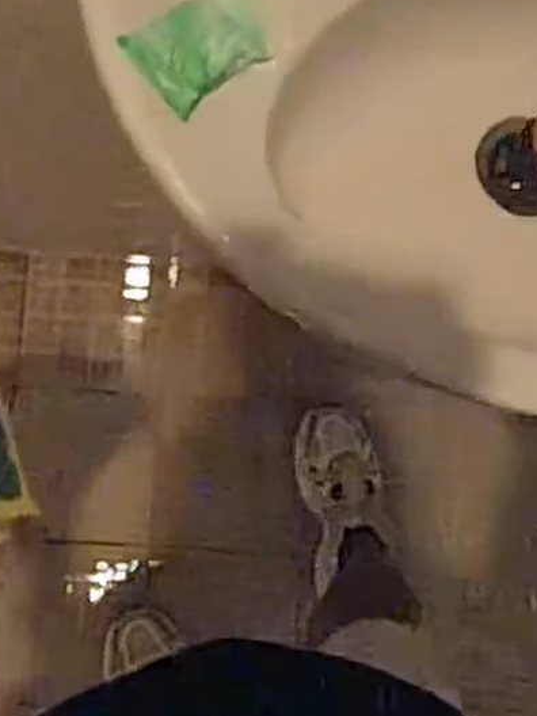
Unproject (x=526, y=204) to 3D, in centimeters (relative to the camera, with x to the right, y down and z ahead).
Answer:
(15.2, -9.1, 61.0)

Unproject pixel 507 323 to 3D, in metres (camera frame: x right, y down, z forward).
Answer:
(0.144, -0.022, 0.628)

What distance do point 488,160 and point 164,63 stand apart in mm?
234

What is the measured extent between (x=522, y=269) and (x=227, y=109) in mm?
237

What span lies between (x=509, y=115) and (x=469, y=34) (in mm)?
57

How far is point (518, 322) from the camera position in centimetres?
62.6

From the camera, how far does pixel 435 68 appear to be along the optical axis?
57.5cm

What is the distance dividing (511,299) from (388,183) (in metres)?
0.10

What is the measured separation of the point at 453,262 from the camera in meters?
0.63

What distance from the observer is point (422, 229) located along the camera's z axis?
0.62m

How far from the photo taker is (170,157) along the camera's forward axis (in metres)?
0.46

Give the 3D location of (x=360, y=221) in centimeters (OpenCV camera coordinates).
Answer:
(5.3, -8.0, 60.4)

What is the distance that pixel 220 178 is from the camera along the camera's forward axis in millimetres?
470

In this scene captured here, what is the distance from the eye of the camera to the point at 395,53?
562mm

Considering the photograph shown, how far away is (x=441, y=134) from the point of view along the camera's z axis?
59.7 cm

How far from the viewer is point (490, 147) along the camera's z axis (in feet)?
1.98
